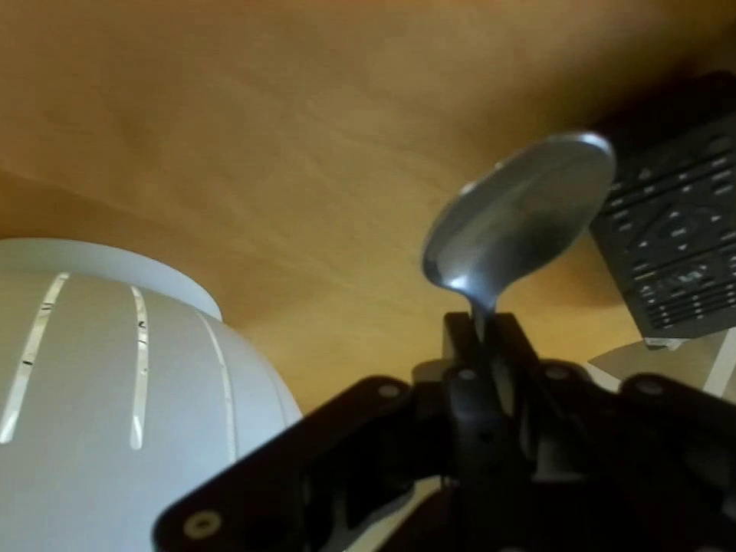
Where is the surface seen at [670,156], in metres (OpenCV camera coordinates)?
(0.089, -0.035, 0.164)

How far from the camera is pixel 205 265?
0.234 metres

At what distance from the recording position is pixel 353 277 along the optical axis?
0.822 feet

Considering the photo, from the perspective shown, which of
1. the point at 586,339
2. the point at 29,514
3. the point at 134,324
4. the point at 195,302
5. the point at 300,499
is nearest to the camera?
the point at 300,499

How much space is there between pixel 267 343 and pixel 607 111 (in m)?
0.194

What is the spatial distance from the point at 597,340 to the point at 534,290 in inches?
3.06

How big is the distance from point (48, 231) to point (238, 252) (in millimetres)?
68

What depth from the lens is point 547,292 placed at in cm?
27.1

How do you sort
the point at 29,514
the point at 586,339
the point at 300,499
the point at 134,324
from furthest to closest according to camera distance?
the point at 586,339, the point at 134,324, the point at 29,514, the point at 300,499

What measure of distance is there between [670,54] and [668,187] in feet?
0.131

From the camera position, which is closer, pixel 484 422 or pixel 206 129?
pixel 484 422

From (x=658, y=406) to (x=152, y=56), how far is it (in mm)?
150

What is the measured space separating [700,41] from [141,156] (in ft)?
0.570

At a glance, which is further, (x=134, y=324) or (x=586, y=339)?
(x=586, y=339)

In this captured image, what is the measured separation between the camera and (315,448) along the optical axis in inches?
3.95

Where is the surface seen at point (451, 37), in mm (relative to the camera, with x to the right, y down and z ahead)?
(23, -66, 155)

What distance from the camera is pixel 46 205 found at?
199mm

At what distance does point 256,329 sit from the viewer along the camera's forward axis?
0.923 feet

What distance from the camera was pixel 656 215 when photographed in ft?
0.614

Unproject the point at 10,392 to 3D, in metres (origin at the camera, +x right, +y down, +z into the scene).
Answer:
(-0.094, 0.031, 0.150)

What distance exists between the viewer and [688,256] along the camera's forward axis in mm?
210

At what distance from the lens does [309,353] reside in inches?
12.12

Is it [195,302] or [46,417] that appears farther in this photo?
[195,302]
